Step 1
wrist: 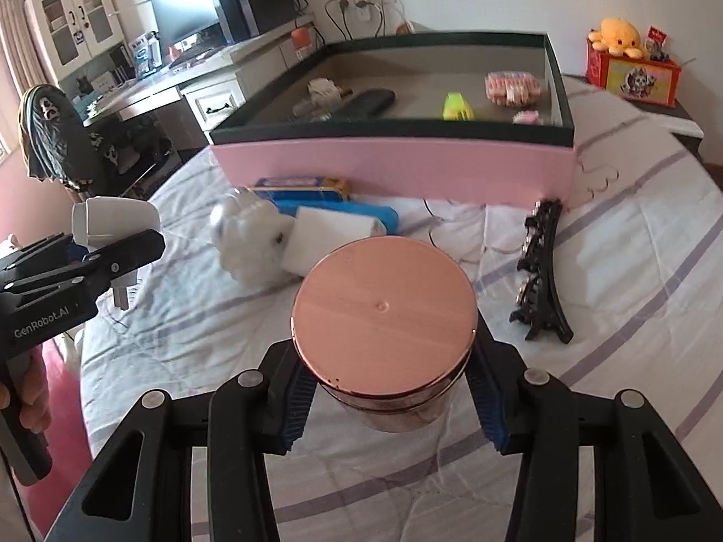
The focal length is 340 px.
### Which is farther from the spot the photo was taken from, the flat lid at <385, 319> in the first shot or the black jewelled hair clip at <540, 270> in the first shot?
the black jewelled hair clip

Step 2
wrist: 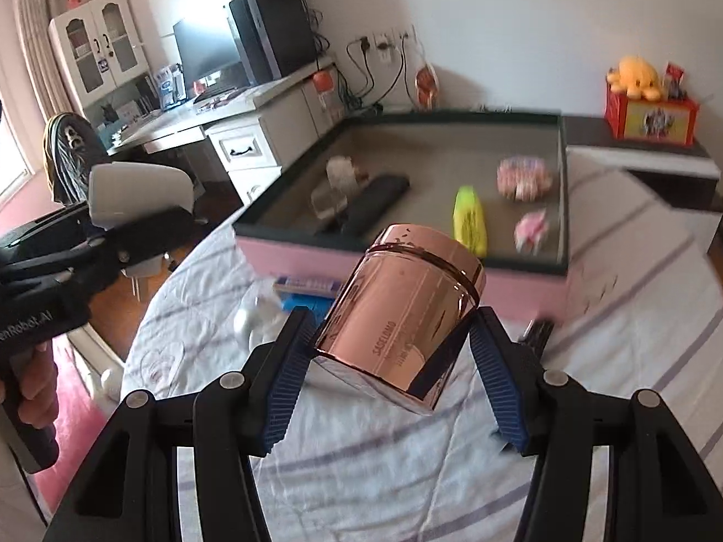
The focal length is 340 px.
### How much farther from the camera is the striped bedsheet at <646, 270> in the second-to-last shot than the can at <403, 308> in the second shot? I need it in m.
0.056 m

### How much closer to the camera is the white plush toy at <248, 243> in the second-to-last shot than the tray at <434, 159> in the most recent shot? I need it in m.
0.232 m

